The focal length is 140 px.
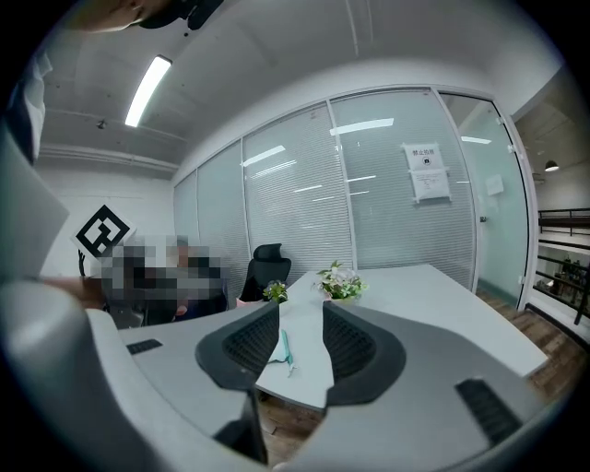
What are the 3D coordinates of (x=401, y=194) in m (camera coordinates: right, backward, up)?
(0.798, -0.902, 0.309)

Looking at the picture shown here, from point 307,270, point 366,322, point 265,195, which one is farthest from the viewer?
point 265,195

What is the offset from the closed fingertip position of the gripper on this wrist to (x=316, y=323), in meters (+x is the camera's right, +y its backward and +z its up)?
(0.082, -0.377, -0.289)

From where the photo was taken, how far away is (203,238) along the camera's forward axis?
1909 mm

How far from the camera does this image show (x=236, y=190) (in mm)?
1555

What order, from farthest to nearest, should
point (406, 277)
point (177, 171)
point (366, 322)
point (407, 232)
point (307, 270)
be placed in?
1. point (177, 171)
2. point (307, 270)
3. point (407, 232)
4. point (406, 277)
5. point (366, 322)

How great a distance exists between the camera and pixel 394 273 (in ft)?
2.697

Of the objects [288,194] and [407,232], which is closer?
[407,232]

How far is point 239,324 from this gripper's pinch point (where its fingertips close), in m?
0.046

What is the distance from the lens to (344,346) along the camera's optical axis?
0.238ft

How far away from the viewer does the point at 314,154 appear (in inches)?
45.64

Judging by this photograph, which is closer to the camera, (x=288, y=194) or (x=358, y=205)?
(x=358, y=205)

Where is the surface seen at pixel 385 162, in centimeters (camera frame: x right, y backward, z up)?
(70.5, -93.1, 57.1)

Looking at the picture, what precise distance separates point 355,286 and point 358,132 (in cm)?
123.3

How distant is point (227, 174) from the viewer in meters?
1.621

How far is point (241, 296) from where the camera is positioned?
3.313ft

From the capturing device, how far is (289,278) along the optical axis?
1.314m

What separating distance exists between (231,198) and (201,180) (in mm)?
887

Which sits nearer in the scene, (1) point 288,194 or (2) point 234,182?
(1) point 288,194

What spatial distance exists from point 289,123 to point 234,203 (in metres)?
1.097

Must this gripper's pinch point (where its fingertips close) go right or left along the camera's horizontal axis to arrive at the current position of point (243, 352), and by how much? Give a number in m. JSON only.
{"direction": "left", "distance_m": 0.023}

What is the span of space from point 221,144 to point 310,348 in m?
2.367

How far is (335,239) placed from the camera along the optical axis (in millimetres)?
1136

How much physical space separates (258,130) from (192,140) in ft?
5.821

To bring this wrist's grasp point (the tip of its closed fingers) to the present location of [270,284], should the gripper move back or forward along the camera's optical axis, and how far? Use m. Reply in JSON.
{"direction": "forward", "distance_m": 0.492}

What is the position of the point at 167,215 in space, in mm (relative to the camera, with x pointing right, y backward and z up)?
(-2691, -2269, 399)

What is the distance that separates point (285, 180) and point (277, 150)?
0.359m
